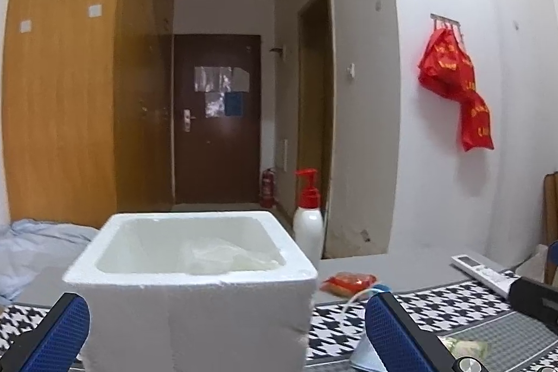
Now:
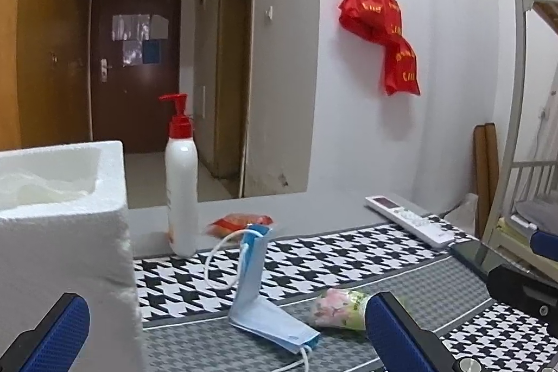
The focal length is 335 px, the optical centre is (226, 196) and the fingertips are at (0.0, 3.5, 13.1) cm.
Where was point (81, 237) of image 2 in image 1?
[285, 297]
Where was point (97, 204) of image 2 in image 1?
[298, 273]
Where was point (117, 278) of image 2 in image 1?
[301, 327]
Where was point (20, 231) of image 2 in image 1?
[237, 292]
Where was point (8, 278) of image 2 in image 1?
[215, 328]
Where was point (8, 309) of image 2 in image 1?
[204, 353]
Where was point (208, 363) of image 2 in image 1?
out of view
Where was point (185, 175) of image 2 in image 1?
[315, 240]
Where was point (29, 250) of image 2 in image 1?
[240, 306]
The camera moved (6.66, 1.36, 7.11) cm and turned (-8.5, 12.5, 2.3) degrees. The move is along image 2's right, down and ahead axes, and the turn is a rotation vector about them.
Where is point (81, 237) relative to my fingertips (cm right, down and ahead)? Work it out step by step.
In image 1: (285, 297)
Lens distortion: too large to triangulate
Depth ≈ 15.8 cm
Right of the camera ≈ -7.4 cm
Down from the camera ≈ 2.0 cm
Offset = (right, down, depth) - fingertips = (-7.4, 2.0, 15.8) - (0.0, 3.5, 13.1) = (-7.4, -1.5, 2.7) cm
If I closed now, would that point be between the fingertips? no
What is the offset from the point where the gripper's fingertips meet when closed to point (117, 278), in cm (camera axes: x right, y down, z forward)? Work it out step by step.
In image 1: (301, 327)
Lens distortion: too large to triangulate
Depth ≈ 17.4 cm
Right of the camera ≈ -6.0 cm
Down from the camera ≈ 4.5 cm
Offset = (right, down, depth) - fingertips = (-6.0, 4.5, 17.4) - (0.0, 3.5, 13.1) = (-6.0, 1.0, 4.3) cm
If I closed now, would that point be between the fingertips? no
